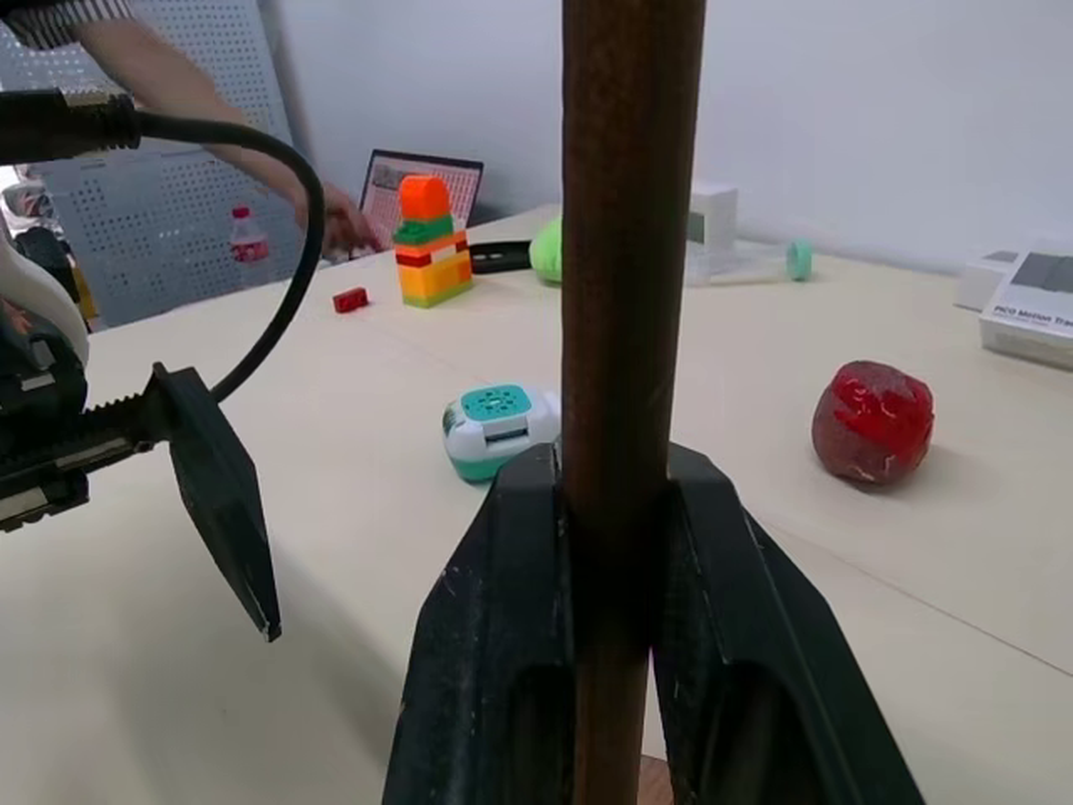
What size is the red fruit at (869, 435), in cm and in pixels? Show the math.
Actual span ≈ 5.7 cm
Endpoints: (858, 483), (887, 366)
Span in pixels = sqrt((887 - 858)^2 + (483 - 366)^2) = 121 px
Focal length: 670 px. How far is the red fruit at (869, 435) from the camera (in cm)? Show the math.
Distance = focal length * actual span / span in pixels = 670 * 5.7 / 121 = 31.6 cm
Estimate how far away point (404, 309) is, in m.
0.606
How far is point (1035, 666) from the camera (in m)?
0.227
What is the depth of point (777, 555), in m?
0.070
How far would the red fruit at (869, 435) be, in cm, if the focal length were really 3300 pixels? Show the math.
Distance = focal length * actual span / span in pixels = 3300 * 5.7 / 121 = 155.5 cm
